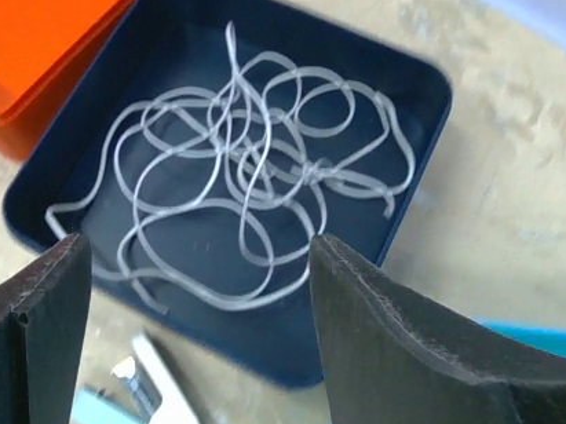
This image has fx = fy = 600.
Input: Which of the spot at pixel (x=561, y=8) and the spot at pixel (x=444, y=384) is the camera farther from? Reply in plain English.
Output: It's the spot at pixel (x=561, y=8).
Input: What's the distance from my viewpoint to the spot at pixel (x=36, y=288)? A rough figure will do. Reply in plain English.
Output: I'd say 101 mm.
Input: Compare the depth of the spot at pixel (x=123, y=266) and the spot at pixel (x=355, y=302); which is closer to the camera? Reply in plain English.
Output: That's the spot at pixel (x=355, y=302).
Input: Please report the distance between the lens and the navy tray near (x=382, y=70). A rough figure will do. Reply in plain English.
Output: Somewhere near 347 mm.
